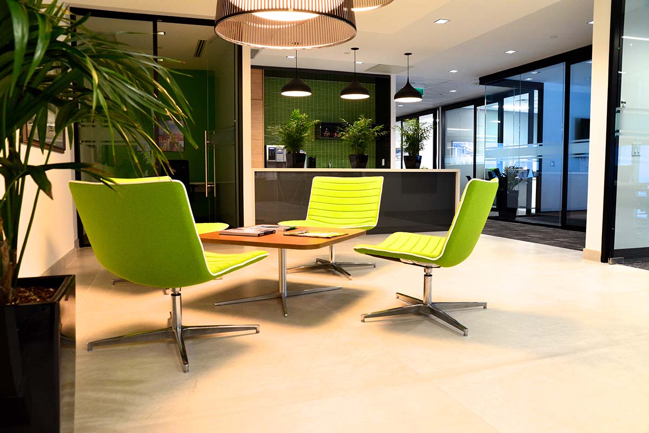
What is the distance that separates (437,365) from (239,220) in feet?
14.7

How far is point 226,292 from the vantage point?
3695mm

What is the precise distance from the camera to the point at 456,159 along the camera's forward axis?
44.8 feet

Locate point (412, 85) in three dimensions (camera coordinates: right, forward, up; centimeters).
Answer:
(206, 1148, 306)

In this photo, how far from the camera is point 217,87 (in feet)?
21.1

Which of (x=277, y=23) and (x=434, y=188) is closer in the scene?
(x=277, y=23)

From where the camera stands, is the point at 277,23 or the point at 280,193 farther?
the point at 280,193

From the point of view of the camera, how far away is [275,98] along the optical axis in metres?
9.88

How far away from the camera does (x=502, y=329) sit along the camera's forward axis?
2.84 meters

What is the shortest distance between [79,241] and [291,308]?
3.86 m

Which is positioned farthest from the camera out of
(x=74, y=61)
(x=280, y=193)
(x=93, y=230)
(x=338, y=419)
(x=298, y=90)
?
(x=298, y=90)

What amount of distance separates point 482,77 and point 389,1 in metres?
8.28

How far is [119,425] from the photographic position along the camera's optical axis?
1744mm

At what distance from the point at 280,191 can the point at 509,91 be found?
541cm

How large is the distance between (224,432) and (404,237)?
2094mm

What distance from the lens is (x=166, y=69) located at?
1.34 meters

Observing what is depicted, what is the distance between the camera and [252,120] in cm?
944

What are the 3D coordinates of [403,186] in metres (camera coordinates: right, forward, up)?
(1.14, 7.15, 0.44)

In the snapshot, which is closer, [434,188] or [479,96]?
[434,188]

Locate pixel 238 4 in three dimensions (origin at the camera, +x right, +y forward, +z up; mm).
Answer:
(-431, 2479, 1068)

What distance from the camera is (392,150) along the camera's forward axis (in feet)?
34.0

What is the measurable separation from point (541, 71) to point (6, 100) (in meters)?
9.04

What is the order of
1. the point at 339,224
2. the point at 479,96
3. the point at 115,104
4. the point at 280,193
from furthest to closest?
the point at 479,96
the point at 280,193
the point at 339,224
the point at 115,104
